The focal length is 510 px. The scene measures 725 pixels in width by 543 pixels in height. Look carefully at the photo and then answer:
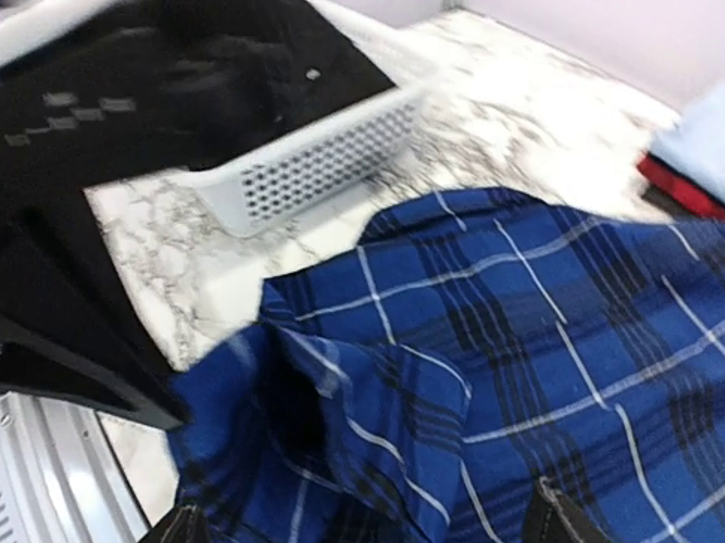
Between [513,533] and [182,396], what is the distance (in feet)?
0.724

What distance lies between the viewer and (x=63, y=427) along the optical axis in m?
0.333

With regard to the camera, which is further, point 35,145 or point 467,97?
point 467,97

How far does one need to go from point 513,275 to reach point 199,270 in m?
0.260

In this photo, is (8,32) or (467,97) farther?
(467,97)

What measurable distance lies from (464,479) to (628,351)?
0.155 meters

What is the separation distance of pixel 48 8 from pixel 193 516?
8.9cm

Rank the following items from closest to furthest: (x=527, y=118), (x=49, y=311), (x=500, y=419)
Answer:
(x=49, y=311)
(x=500, y=419)
(x=527, y=118)

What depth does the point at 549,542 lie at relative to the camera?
88 millimetres

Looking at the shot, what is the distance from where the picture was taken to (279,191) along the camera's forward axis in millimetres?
412

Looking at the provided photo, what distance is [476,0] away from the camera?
766 millimetres

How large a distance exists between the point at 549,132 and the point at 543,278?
0.221 meters

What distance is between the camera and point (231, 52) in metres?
0.057

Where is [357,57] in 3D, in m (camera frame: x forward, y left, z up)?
(0.504, 0.005, 0.222)

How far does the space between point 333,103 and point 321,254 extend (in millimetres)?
177

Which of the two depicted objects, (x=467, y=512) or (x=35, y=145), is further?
(x=467, y=512)

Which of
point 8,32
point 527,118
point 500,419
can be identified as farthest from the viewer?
point 527,118

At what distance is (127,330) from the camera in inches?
4.98

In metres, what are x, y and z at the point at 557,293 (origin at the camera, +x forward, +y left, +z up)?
(0.374, -0.149, -0.016)

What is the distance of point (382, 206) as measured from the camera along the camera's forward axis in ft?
1.510

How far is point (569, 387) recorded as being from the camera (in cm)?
32.7

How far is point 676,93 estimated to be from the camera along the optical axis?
1.846 ft

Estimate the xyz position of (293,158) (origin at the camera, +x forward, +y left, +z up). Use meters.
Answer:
(0.384, 0.053, 0.086)
